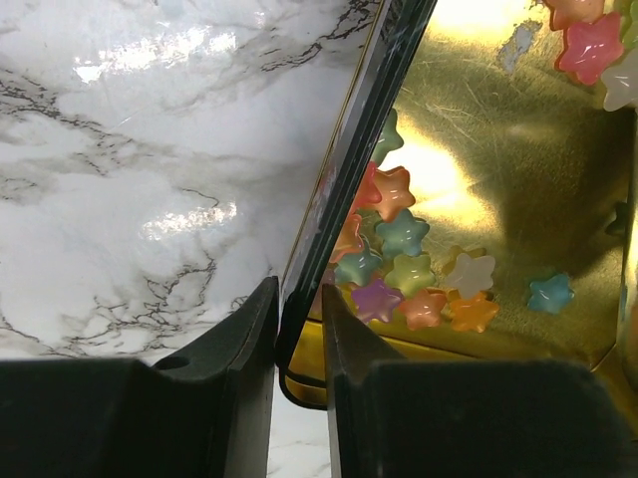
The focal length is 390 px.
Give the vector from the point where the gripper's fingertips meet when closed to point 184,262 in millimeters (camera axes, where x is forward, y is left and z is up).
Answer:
(12, 50, 11)

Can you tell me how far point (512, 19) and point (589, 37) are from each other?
0.087 feet

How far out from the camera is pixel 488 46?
0.410 feet

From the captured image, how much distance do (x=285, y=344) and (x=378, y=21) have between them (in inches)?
4.24

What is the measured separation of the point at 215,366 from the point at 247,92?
0.319ft

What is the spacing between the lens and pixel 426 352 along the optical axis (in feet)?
0.53

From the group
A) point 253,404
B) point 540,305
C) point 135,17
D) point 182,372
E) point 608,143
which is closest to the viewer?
point 182,372

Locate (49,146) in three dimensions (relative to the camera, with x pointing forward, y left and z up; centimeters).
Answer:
(13.7, 9.7, 3.4)

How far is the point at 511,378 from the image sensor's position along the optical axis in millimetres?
32

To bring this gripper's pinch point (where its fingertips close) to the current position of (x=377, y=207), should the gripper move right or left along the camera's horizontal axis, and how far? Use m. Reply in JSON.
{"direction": "right", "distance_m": 0.026}

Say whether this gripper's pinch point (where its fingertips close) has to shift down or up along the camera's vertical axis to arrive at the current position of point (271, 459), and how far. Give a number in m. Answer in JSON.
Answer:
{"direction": "down", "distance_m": 0.104}

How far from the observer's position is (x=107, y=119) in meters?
0.14

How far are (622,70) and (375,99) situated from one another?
0.335ft

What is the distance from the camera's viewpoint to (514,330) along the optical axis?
0.17 m

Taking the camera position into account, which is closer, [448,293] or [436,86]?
[436,86]

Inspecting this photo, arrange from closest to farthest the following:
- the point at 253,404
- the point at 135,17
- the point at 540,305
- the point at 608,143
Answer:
the point at 253,404 → the point at 135,17 → the point at 608,143 → the point at 540,305

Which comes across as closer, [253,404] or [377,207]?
[253,404]

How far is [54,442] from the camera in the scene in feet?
0.10

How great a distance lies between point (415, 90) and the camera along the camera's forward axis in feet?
0.42

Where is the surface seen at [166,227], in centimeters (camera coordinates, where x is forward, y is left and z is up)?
(15.4, 6.1, 0.6)

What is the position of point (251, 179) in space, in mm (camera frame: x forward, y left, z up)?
(148, 27, 24)

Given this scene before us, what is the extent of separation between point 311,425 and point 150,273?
11.9 centimetres

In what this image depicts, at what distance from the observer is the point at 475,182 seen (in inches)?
5.64

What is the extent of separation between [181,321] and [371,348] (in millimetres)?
116

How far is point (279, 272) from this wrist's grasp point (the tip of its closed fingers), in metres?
0.02

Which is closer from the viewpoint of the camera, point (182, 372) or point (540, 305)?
point (182, 372)

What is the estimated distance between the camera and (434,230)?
14.7cm
